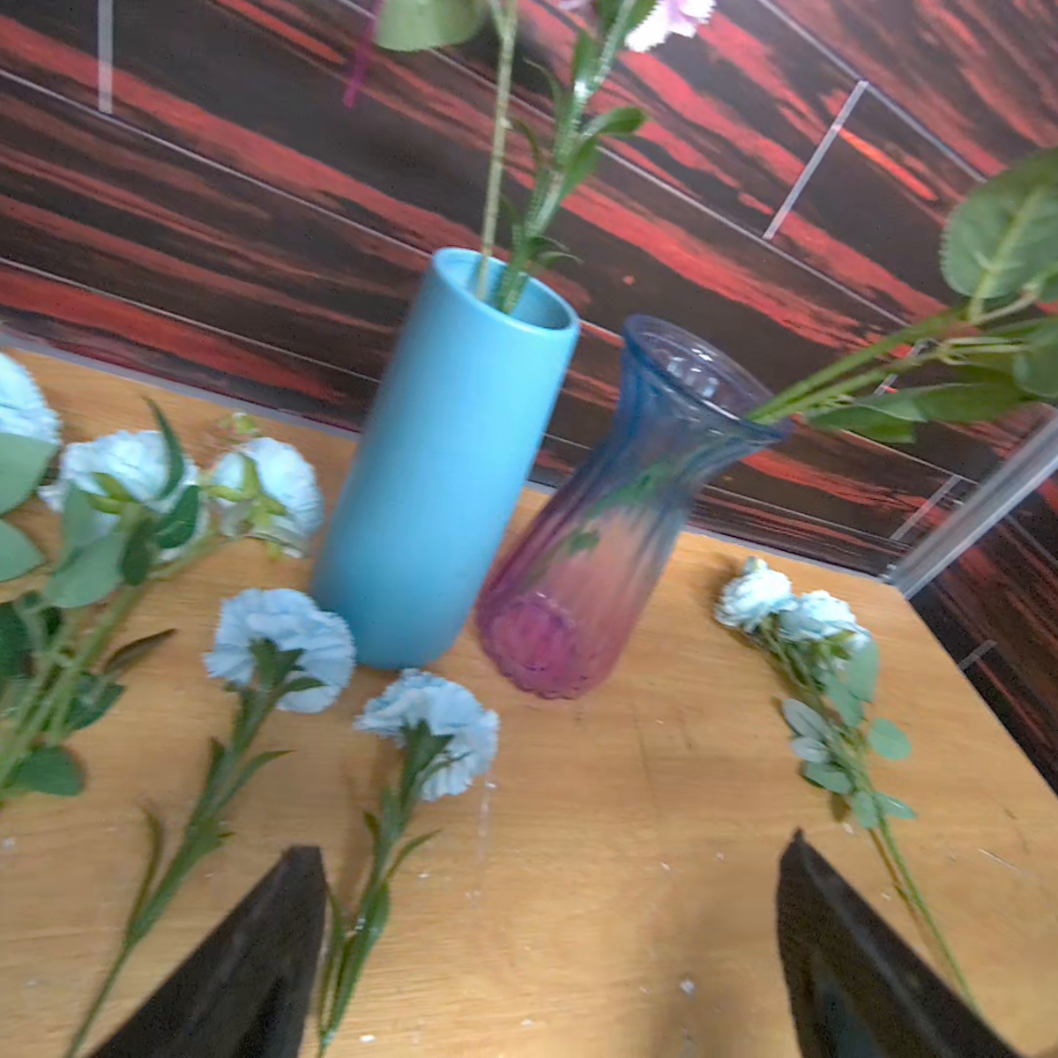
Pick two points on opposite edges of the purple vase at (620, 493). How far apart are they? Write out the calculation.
Physical span: about 22.4 cm
Edge pixels: (495, 662), (723, 355)
Span in the image = sqrt((723 - 495)^2 + (662 - 355)^2) = 382 px
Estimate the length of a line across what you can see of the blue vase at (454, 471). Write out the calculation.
Physical span: about 8.2 cm
Edge pixels: (362, 435), (518, 496)
Span in the image = sqrt((518 - 362)^2 + (496 - 435)^2) = 168 px
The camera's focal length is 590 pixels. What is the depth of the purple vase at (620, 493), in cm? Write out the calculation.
Distance from the camera = focal length * physical span / span in the image = 590 * 22.4 / 382 = 34.6 cm
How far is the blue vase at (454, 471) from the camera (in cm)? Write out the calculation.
Distance from the camera = focal length * physical span / span in the image = 590 * 8.2 / 168 = 28.8 cm
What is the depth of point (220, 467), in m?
0.347
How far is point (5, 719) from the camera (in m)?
0.254
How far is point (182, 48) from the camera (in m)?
0.339
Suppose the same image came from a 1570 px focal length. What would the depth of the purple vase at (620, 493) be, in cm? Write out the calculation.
Distance from the camera = focal length * physical span / span in the image = 1570 * 22.4 / 382 = 92.1 cm
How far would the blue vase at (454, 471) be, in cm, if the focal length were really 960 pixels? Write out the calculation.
Distance from the camera = focal length * physical span / span in the image = 960 * 8.2 / 168 = 46.9 cm
